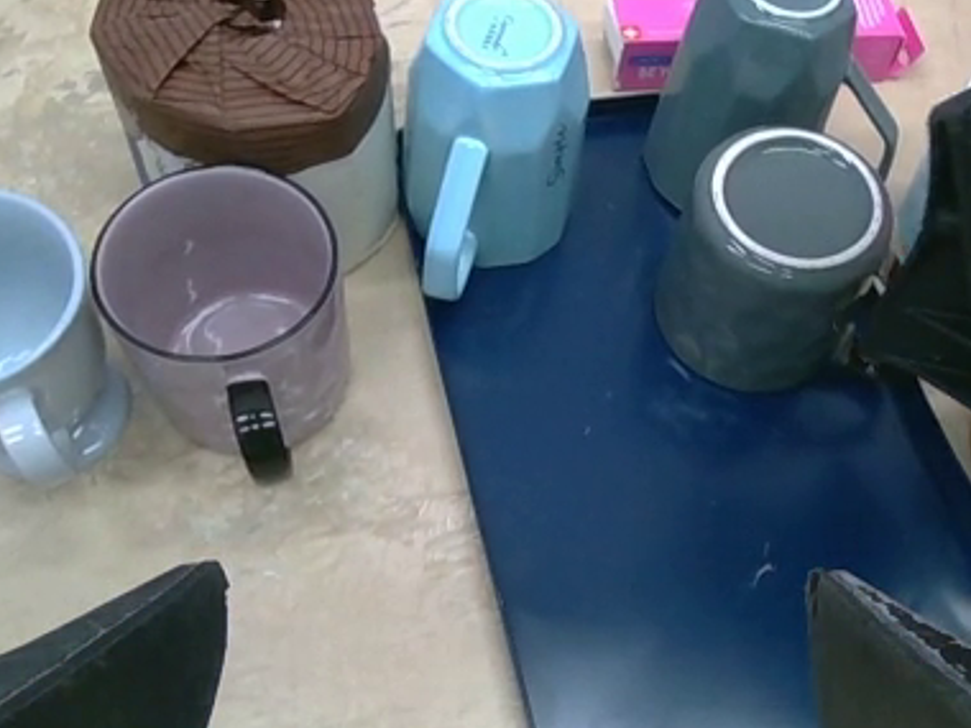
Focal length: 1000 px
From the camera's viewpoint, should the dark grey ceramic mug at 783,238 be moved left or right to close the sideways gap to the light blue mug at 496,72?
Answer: left
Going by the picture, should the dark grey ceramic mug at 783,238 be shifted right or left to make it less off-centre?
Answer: left
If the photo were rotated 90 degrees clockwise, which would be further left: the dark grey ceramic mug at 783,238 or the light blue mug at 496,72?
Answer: the dark grey ceramic mug
